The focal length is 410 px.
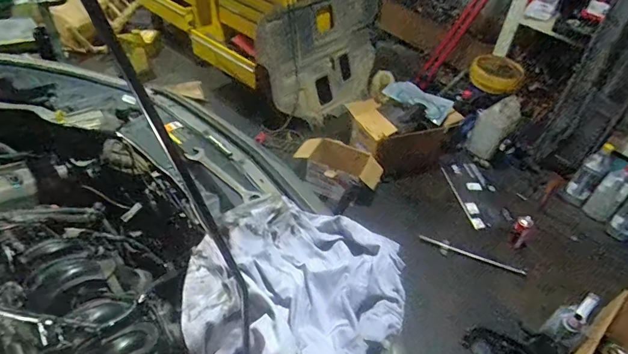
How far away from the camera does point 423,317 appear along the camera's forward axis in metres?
1.560

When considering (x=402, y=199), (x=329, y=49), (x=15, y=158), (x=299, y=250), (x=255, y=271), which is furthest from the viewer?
(x=329, y=49)

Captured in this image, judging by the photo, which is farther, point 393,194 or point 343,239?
point 393,194

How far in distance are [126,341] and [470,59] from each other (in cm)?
238.4

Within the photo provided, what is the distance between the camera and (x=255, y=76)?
252.4 cm

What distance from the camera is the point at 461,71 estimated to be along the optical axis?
2.540 metres

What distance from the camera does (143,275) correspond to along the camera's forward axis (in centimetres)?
82.0

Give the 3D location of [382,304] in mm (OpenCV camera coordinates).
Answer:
(110, 206, 664)

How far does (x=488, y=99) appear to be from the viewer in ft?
8.059

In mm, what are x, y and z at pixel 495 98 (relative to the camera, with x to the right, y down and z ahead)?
(1105, -477, 2503)

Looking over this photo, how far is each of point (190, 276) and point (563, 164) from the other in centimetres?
220.1

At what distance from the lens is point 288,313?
576 mm

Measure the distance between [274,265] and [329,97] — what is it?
91.07 inches

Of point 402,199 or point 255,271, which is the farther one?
point 402,199

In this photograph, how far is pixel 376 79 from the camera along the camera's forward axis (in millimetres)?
2829

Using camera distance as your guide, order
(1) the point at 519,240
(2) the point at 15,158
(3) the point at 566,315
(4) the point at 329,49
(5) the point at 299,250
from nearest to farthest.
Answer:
(5) the point at 299,250 → (2) the point at 15,158 → (3) the point at 566,315 → (1) the point at 519,240 → (4) the point at 329,49

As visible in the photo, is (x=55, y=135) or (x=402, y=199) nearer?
(x=55, y=135)

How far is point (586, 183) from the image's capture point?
2259mm

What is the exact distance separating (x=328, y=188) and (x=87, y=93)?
3.957ft

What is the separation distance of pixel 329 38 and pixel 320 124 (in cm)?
60.9

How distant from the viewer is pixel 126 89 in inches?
46.35

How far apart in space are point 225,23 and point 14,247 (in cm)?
216.1

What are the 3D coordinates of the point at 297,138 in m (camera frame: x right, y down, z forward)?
(-0.105, -0.241, 2.606)
